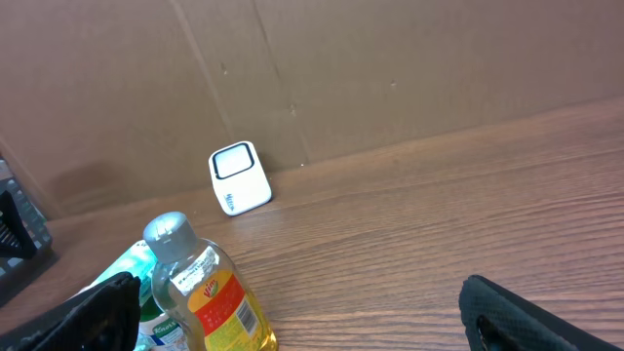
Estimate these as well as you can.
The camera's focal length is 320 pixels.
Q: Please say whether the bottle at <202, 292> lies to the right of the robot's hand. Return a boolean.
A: false
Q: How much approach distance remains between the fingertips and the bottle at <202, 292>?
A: 9.8 cm forward.
